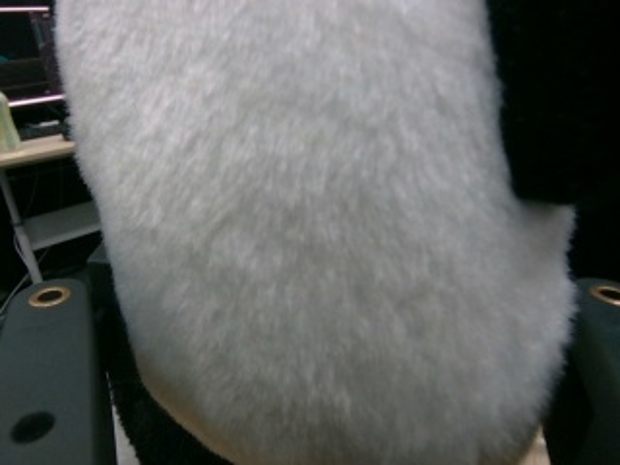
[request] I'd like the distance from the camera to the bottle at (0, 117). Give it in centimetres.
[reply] 131.4 centimetres.
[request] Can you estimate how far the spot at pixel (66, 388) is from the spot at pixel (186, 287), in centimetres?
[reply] 2.3 centimetres.
